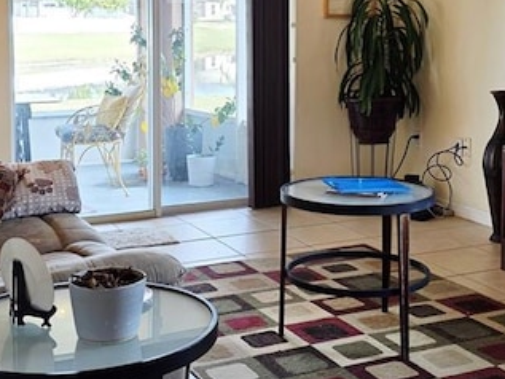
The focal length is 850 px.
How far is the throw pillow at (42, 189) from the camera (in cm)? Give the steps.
Edge pixels: (6, 211), (80, 211)
True size ≈ 34.1 cm
Size in pixels = 80 - 6 = 74 px
Depth = focal length × true size / size in pixels = 850 × 34.1 / 74 = 391.7 cm
